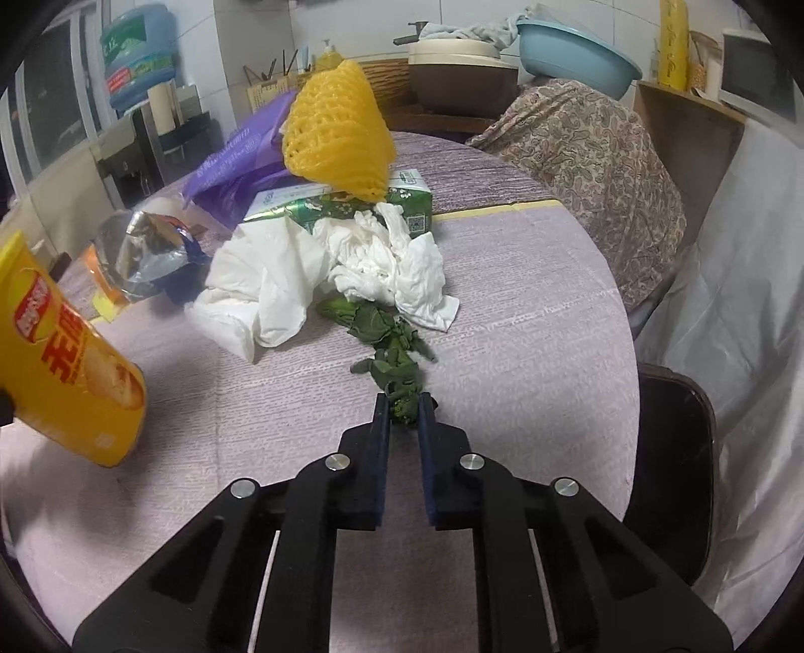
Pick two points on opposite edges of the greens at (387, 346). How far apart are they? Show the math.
Real size ≈ 3.5 cm
Edge pixels: (356, 374), (411, 326)
Apparent size = √((411 - 356)² + (374 - 326)²) = 73 px
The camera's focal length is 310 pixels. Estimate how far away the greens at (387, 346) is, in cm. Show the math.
Distance from the camera = focal length · real size / apparent size = 310 · 3.5 / 73 = 14.9 cm
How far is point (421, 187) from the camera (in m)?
0.180
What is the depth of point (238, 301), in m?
0.146
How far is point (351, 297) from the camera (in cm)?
15.5
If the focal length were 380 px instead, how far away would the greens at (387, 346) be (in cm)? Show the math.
Distance from the camera = focal length · real size / apparent size = 380 · 3.5 / 73 = 18.2 cm
